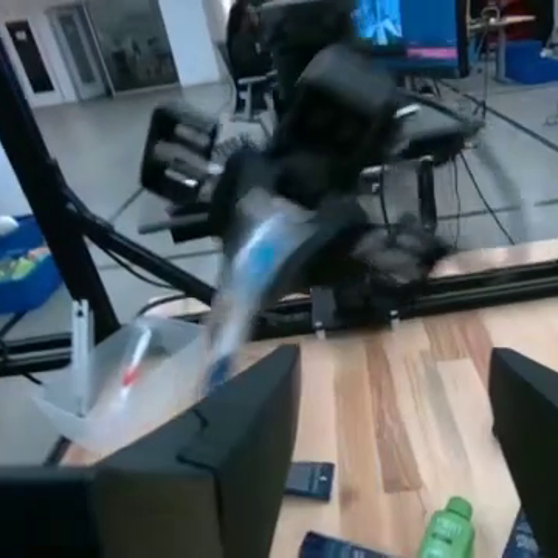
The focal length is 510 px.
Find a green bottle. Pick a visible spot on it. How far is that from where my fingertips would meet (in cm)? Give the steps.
Where the fingertips would meet: pixel (397, 367), depth: about 10.9 cm
Green bottle: pixel (437, 535), depth: about 41.0 cm
Ahead = object depth - fingertip depth = 41.0 - 10.9 = 30.1 cm
Right of the fingertips: about 6.3 cm
Down from the fingertips: about 18.9 cm
Distance = sqrt(ahead^2 + right^2 + down^2) = sqrt(30.1^2 + 6.3^2 + 18.9^2) = 36.1 cm
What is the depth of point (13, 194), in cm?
360.4
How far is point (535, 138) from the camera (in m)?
4.500
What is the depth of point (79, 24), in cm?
523.2
